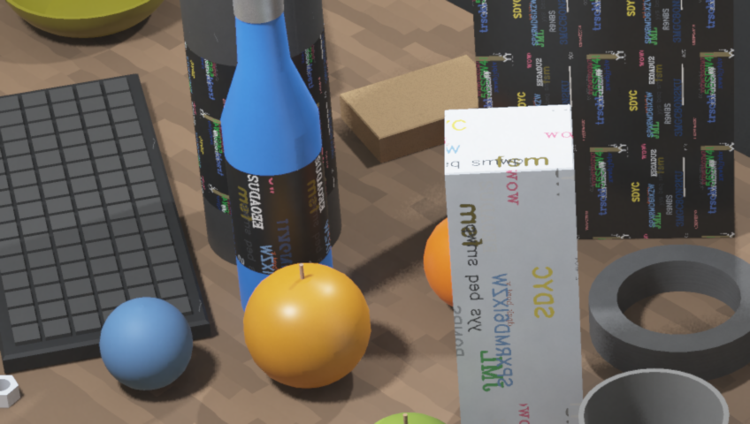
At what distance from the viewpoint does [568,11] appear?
2.003m

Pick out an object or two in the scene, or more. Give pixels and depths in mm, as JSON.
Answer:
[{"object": "ball", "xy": [146, 344], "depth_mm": 1966}]

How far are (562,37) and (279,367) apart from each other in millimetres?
270

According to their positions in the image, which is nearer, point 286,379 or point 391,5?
point 286,379

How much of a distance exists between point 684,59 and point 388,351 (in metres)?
0.256

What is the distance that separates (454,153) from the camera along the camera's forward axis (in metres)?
1.815

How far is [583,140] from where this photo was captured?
2057 mm

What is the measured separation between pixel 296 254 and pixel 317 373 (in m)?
0.091

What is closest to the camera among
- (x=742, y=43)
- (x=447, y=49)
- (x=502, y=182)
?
(x=502, y=182)

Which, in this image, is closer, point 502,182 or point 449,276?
point 502,182

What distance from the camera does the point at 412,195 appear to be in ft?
7.069

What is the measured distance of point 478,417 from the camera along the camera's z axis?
1.898 metres

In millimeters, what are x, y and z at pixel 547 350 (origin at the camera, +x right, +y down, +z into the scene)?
(98, 79, 1869)

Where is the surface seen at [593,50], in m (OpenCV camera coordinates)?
(0.134, -0.100, 2.018)

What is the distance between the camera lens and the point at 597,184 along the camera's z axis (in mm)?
2075

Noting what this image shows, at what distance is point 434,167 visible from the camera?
2180mm

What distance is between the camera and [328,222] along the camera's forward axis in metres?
2.035

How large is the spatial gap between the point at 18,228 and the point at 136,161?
0.326 feet
